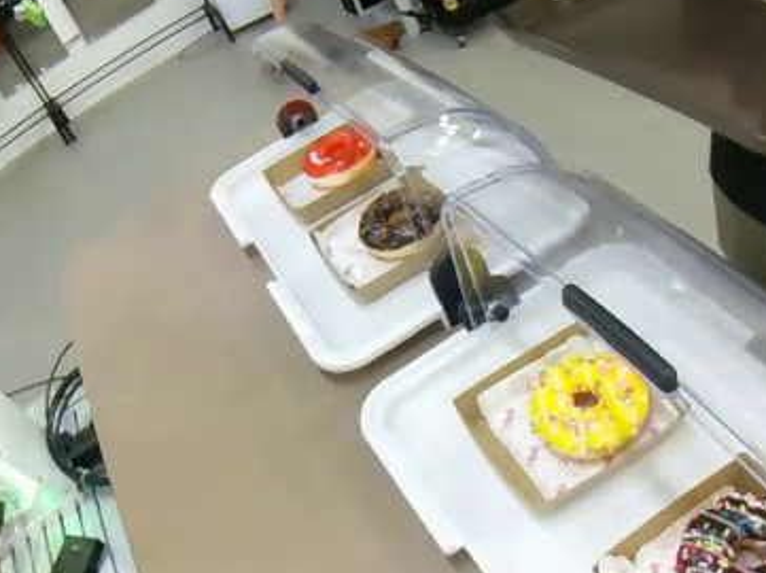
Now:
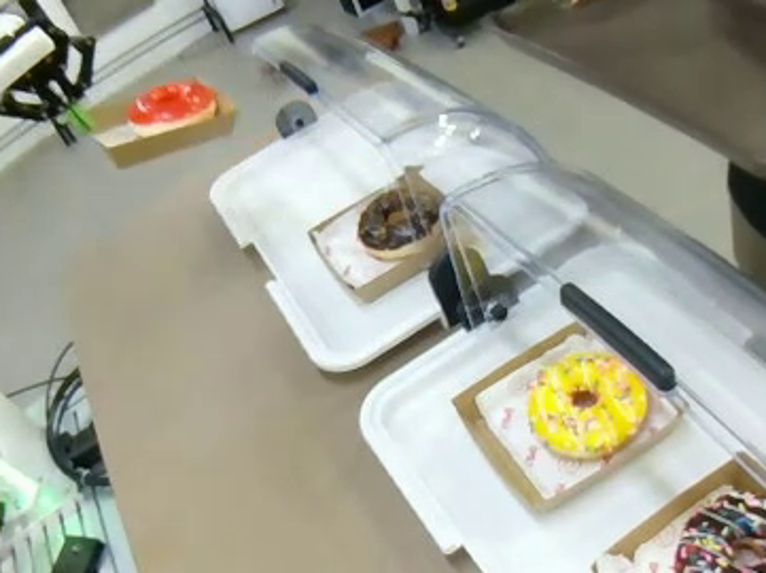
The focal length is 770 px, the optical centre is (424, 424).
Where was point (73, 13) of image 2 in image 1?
[73, 12]
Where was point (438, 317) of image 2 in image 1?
[439, 317]
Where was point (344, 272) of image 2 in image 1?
[345, 272]
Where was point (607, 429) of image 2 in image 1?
[609, 430]
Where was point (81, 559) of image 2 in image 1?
[81, 558]
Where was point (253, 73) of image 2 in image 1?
[254, 72]
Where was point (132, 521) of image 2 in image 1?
[132, 521]
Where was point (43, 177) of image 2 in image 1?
[43, 175]
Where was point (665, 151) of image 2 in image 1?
[665, 151]
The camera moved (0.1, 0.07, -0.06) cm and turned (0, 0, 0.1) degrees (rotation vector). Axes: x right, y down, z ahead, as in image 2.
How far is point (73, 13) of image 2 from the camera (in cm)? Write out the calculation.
Same point in image 1: (73, 12)
Lens distortion: too large to triangulate
Estimated depth ≈ 334.3 cm
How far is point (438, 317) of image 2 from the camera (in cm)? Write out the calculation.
Same point in image 1: (439, 317)
Lens distortion: small
Corrected for the turn = (439, 317) rotated by (0, 0, -0.1) degrees = (439, 317)
Disparity in x = 439 − 438 = 1 px, too small to triangulate
Estimated depth ≈ 72.4 cm
